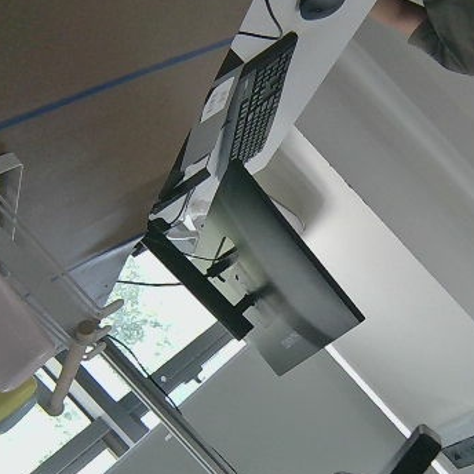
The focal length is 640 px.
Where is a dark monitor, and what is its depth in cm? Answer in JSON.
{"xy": [272, 283], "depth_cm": 110.1}
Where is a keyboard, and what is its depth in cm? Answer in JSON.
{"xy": [259, 84], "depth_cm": 115.9}
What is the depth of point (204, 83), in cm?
75.2
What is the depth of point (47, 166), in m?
0.634
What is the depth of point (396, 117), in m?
2.431
